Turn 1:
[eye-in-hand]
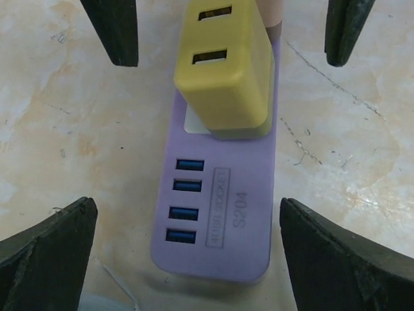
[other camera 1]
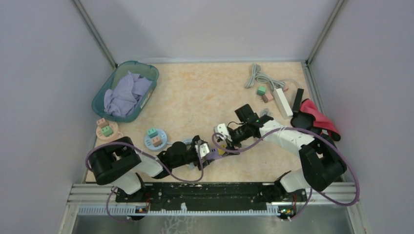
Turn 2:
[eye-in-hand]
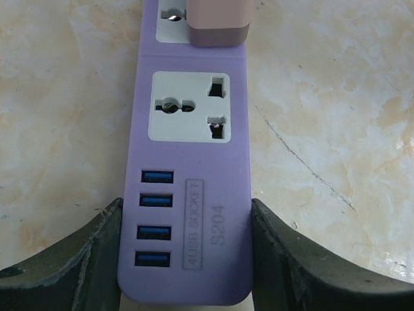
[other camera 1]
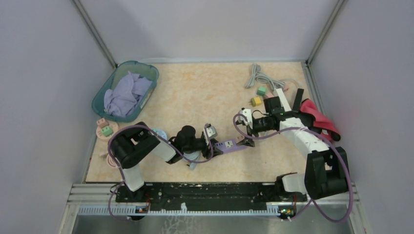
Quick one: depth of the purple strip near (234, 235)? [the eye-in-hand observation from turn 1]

Approximately 0.136 meters.

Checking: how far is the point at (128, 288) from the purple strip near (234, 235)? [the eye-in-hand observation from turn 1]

Straight line: 0.066 meters.

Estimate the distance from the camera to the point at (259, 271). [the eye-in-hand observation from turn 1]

It's 0.130 meters away.

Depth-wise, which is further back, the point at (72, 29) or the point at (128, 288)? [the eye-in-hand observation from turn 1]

I'd go with the point at (72, 29).

